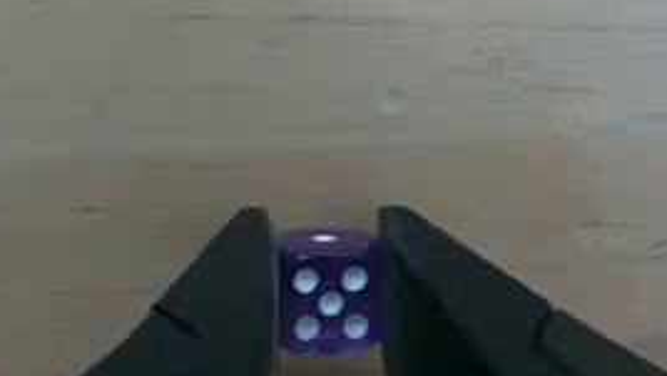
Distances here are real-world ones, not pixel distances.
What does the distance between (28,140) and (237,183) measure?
0.095 ft

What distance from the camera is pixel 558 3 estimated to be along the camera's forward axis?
11.3cm

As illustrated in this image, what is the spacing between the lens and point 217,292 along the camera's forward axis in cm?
8.0

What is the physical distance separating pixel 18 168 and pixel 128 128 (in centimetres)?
1.6

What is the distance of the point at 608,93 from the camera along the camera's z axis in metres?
0.117

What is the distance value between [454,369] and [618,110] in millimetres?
59

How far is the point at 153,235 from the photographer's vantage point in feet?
0.363

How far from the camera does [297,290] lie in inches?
4.19

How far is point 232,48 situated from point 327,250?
3.0cm

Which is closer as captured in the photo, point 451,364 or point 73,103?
point 451,364

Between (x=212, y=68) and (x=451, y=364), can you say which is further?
(x=212, y=68)

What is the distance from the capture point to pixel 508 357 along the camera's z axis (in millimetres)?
69

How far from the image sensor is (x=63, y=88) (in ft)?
0.342

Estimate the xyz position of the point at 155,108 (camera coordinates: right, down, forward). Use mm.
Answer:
(-24, -11, 107)

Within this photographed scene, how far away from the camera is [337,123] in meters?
0.112

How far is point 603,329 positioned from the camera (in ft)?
0.410

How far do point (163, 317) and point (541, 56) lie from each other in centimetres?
6.7

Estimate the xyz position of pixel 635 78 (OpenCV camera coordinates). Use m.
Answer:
(0.043, -0.016, 0.118)

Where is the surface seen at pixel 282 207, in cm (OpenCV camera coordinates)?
(-0.7, 0.3, 11.3)

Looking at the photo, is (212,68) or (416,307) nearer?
(416,307)

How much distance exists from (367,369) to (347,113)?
0.037 metres
